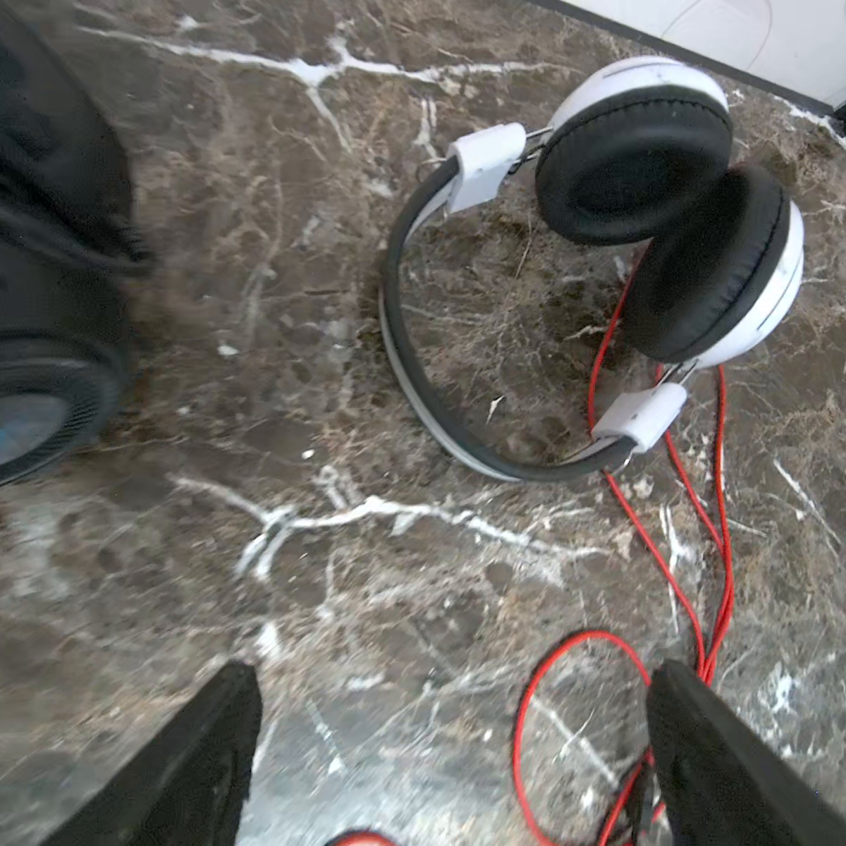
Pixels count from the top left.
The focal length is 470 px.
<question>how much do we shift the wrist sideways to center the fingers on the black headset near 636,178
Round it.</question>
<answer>right: 10 centimeters</answer>
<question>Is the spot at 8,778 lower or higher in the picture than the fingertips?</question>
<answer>lower</answer>
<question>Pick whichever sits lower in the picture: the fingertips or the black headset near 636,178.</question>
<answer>the fingertips</answer>
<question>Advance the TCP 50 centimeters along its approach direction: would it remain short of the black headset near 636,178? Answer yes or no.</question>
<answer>no</answer>
